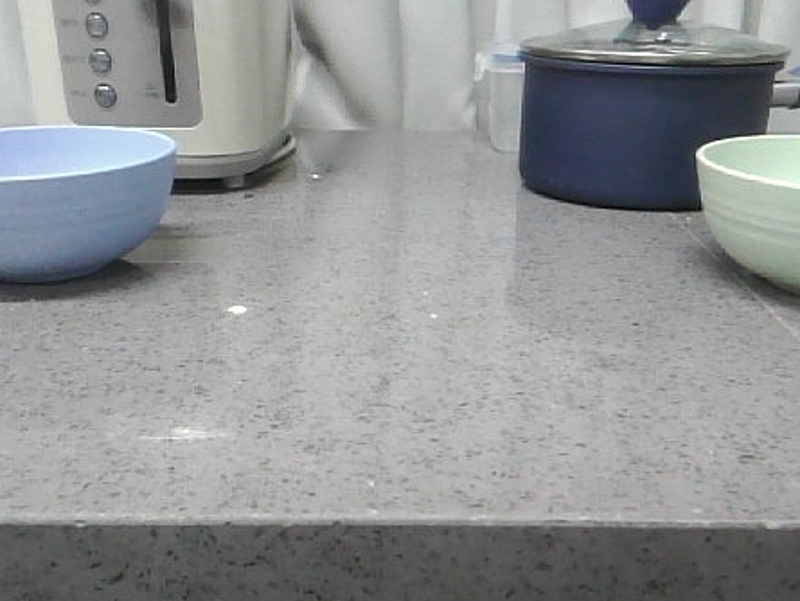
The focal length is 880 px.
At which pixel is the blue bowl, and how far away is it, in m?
(20, 204), 0.371 m
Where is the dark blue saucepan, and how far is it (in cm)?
(601, 135), 53.3 cm
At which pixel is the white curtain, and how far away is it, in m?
(383, 36), 0.837 m
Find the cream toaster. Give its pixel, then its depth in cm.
(187, 47), 54.3 cm
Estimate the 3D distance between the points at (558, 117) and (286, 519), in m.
0.38
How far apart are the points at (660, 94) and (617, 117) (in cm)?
2.7
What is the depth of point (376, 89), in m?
0.85
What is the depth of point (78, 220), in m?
0.39
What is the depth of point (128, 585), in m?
0.25
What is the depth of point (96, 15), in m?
0.53
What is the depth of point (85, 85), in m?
0.55
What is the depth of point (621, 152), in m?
0.53
